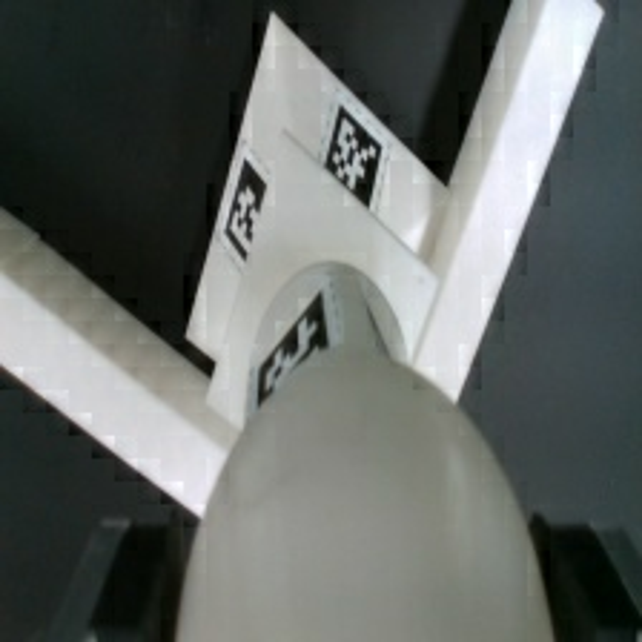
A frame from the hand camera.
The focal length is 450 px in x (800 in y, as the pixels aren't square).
What's the distance from my viewpoint to the spot at pixel <38, 517> in meters?
=> 0.215 metres.
the spot at pixel <620, 394> further from lens than the spot at pixel <256, 379>
True or false?
=> True.
For the spot at pixel <196, 319> and the spot at pixel <282, 144>, whose distance to the camera is larger?
=> The spot at pixel <196, 319>.
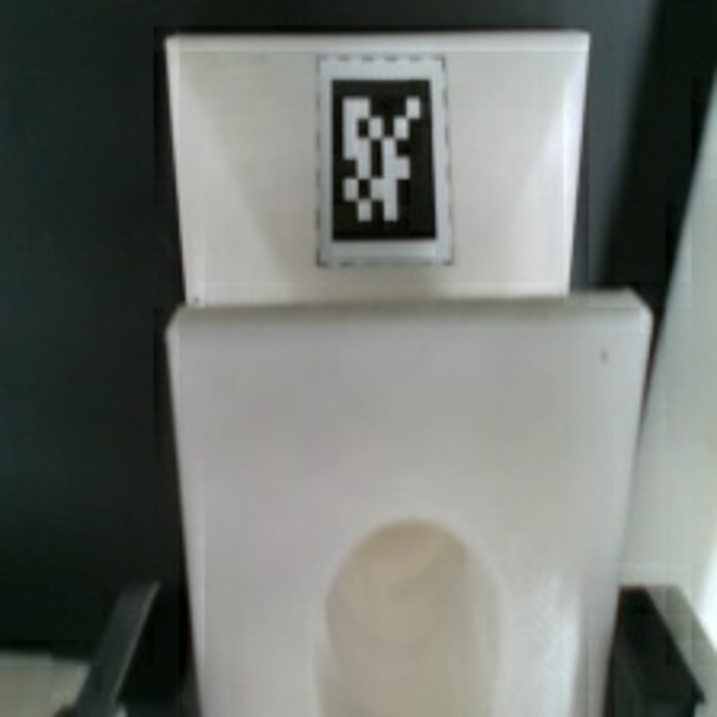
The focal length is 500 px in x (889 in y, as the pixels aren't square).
What's the distance from my viewpoint to the spot at pixel <692, 116> in meters?
=> 0.118 metres.
the spot at pixel <385, 366> further from lens than the spot at pixel <660, 385>
True or false?
=> False.
